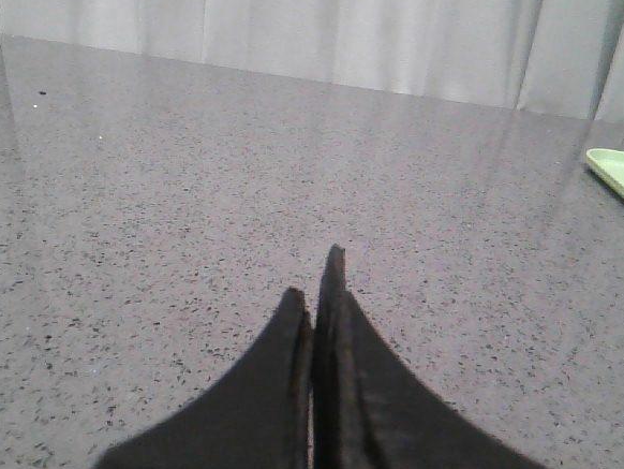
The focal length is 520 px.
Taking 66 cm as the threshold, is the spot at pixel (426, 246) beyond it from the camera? no
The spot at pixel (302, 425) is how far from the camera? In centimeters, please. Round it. It's roughly 9 cm from the lens.
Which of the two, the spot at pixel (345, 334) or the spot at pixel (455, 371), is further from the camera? I'd go with the spot at pixel (455, 371).
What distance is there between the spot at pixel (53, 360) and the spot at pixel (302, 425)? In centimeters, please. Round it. The distance is about 16 cm.
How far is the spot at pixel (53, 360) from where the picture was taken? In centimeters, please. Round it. Around 21 cm.
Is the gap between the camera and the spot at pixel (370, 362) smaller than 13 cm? yes
